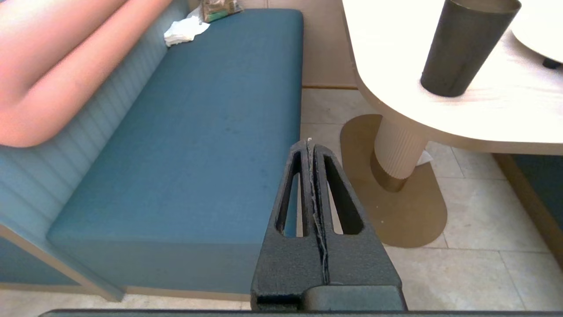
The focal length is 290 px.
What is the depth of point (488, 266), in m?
1.05
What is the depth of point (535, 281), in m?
1.02
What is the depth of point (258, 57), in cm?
104.2
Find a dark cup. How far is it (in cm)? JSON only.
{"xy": [473, 22], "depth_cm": 31.3}
